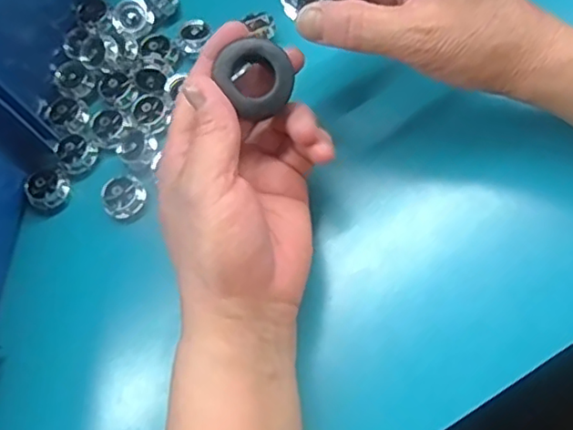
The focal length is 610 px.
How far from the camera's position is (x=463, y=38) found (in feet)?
0.885

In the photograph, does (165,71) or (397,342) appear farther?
(165,71)

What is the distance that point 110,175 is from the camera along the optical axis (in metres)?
0.378

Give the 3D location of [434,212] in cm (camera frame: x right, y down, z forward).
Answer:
(8.1, -0.1, 33.0)

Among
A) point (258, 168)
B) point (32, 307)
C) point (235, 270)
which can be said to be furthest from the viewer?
point (32, 307)

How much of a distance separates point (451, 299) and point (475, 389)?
4.7 centimetres

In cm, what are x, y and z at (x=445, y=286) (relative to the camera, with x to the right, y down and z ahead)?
(8.5, 3.8, 32.0)

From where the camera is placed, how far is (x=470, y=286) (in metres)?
0.317

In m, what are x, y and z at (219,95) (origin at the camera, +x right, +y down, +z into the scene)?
(-0.030, -0.054, 0.276)

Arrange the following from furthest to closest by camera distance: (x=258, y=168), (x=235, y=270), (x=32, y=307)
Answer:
1. (x=32, y=307)
2. (x=258, y=168)
3. (x=235, y=270)

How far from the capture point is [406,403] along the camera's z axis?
30.7cm

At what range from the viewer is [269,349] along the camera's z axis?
0.271 meters

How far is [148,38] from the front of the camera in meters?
0.386

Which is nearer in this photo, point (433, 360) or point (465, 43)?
point (465, 43)

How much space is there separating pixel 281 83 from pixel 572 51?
13.4 cm

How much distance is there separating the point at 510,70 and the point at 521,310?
0.123m

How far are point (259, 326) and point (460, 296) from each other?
0.376ft

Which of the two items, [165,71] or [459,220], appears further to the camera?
[165,71]

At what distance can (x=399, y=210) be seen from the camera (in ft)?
1.098

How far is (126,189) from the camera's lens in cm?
35.3

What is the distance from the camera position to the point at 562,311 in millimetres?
307

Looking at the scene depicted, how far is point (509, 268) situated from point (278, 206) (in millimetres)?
128

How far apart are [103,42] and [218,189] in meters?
0.173
